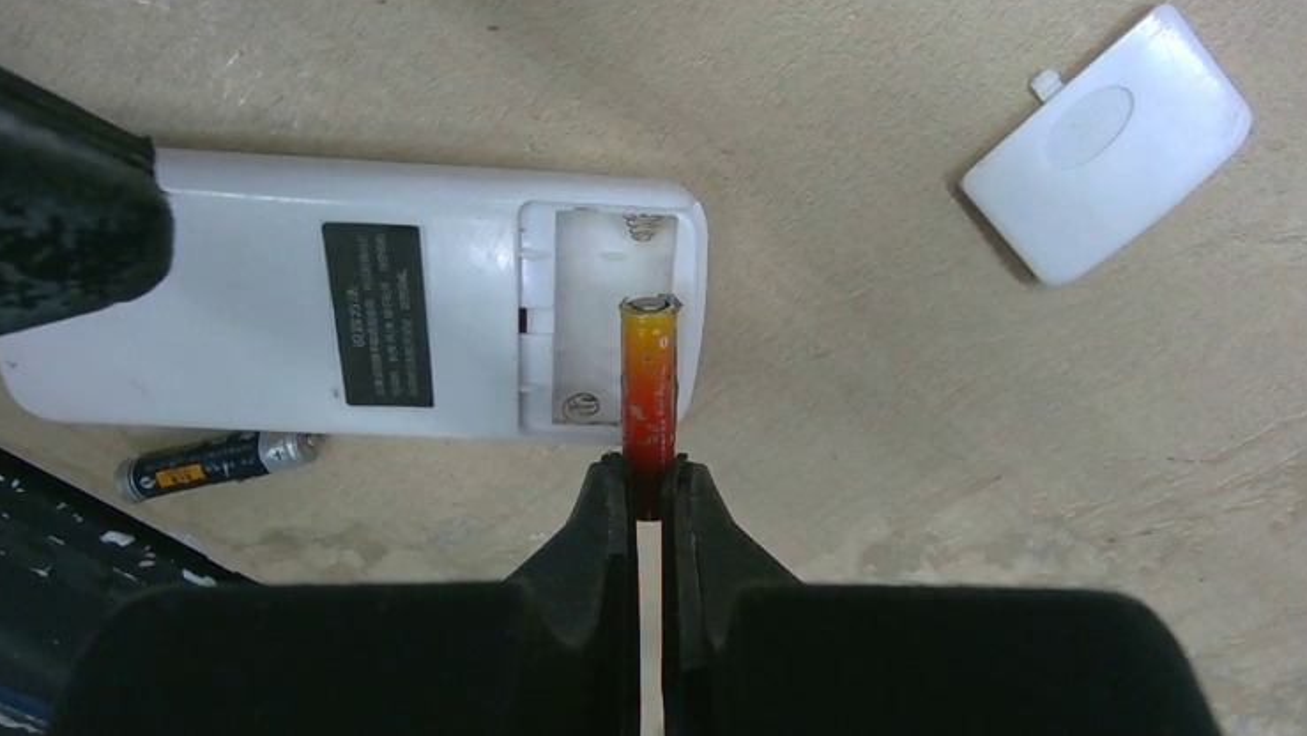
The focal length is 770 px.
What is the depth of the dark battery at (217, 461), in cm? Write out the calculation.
True size ≈ 4.3 cm
Opposite edges: (118, 483), (318, 439)
Size in pixels = √((318 − 118)² + (483 − 439)²) = 205 px
Distance = focal length × true size ÷ size in pixels = 770 × 4.3 ÷ 205 = 16.2 cm
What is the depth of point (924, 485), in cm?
18.5
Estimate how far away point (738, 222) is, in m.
0.156
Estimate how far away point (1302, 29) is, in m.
0.146
